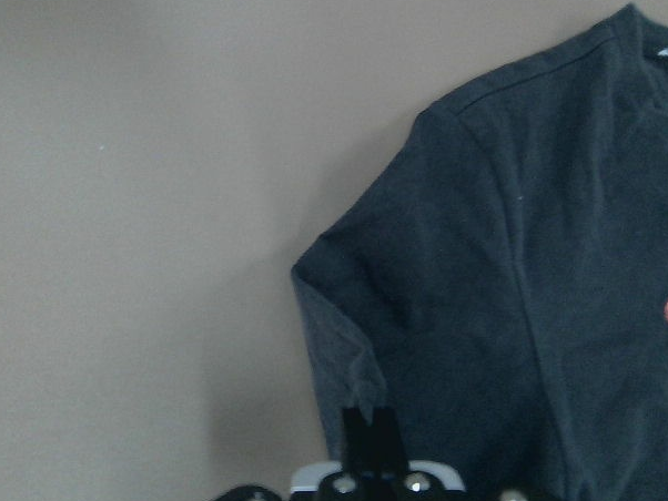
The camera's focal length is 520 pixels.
- what's the real distance pixel (431, 377) to pixel (402, 11)
(A) 18.8cm
(B) 29.5cm
(C) 12.0cm
(D) 7.7cm
- A
- In this picture, how far from the camera is pixel (484, 102)?
(A) 25.8cm
(B) 51.9cm
- A
- What's the distance from my viewpoint to pixel (431, 377)?
(A) 55.7cm
(B) 21.8cm
(C) 34.8cm
- B
- What distance is pixel (402, 11) from the camera at?
(A) 27.3cm
(B) 15.7cm
- A
